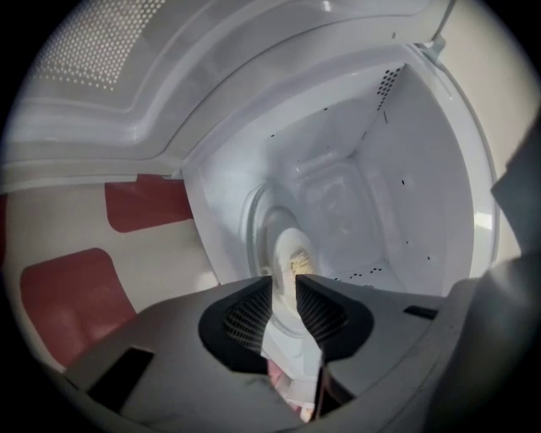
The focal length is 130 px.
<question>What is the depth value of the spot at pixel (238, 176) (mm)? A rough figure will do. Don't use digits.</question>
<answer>One hundred twenty-eight millimetres</answer>
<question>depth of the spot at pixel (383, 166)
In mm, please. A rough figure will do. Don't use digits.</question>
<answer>One hundred sixty-two millimetres</answer>
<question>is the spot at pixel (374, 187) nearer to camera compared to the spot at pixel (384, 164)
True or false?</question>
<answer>False</answer>
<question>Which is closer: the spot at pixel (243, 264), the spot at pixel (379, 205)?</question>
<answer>The spot at pixel (243, 264)</answer>
